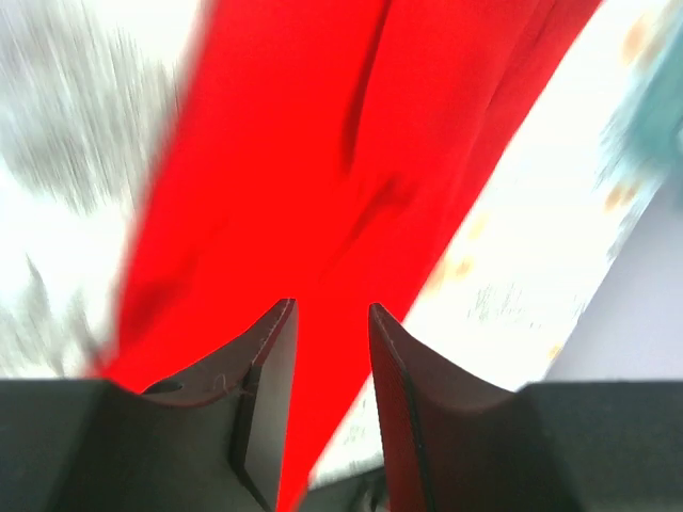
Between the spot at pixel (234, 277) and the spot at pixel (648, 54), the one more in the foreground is the spot at pixel (234, 277).
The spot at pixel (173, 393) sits 70 millimetres from the camera.
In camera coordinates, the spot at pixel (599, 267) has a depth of 548 millimetres.
